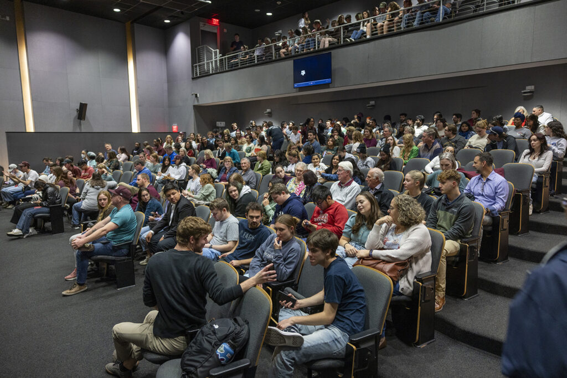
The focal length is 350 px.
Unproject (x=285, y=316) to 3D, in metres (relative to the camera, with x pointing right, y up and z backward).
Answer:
(0.02, -0.81, -2.20)

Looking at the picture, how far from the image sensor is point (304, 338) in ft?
6.43

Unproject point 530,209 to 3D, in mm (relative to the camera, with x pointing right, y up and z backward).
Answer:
(3084, -256, -4332)

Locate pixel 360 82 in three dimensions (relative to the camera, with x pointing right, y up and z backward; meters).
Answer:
(1.97, 2.72, -8.82)

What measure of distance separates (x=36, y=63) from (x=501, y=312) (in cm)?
1457

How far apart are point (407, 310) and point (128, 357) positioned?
79.8 inches

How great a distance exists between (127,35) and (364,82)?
10316mm

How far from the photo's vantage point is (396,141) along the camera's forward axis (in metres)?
6.95

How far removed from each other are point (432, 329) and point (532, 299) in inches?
85.8

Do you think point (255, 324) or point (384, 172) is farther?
point (384, 172)

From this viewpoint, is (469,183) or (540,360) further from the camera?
(469,183)

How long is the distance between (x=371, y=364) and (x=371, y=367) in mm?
17

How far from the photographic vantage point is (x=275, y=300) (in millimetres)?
2682

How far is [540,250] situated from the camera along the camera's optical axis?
3473 millimetres

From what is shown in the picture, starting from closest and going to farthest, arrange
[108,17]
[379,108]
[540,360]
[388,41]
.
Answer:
[540,360] → [388,41] → [379,108] → [108,17]

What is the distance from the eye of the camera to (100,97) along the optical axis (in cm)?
1326

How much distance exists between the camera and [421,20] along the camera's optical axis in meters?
7.63

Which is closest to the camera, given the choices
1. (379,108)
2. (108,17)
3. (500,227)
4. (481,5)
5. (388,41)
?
(500,227)

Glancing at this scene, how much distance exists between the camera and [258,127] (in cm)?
1109

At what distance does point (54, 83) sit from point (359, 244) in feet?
43.6

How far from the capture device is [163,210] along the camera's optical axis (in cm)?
492

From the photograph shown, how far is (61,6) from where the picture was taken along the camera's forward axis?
39.2ft

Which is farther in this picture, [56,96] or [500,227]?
[56,96]
